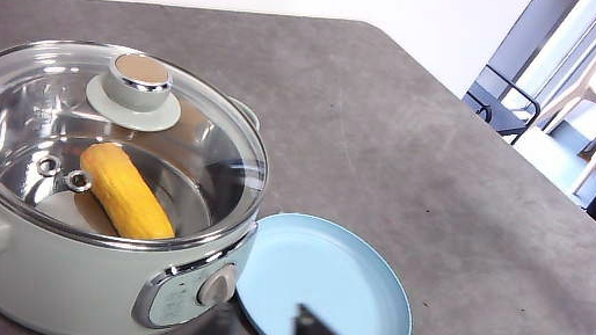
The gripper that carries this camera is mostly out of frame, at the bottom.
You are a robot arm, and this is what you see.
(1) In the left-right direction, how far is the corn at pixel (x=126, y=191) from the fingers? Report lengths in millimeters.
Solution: Something like 116 mm to the left.
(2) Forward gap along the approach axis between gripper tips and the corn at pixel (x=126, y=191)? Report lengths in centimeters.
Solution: 30.7 cm forward.
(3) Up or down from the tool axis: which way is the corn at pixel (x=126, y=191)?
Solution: The gripper should go down.
